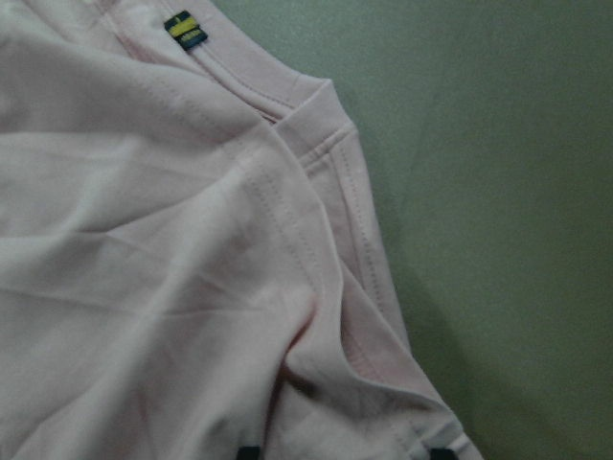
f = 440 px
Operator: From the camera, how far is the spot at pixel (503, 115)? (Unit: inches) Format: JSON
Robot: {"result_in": 6.7}
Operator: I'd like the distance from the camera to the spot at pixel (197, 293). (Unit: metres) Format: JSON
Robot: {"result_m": 0.160}
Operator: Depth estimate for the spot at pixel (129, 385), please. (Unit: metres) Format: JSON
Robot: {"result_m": 0.153}
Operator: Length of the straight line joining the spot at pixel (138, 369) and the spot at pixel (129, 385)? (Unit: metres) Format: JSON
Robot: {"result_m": 0.006}
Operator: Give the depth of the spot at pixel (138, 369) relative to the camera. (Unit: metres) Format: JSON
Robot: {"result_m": 0.154}
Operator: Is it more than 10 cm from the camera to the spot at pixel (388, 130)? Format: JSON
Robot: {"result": true}
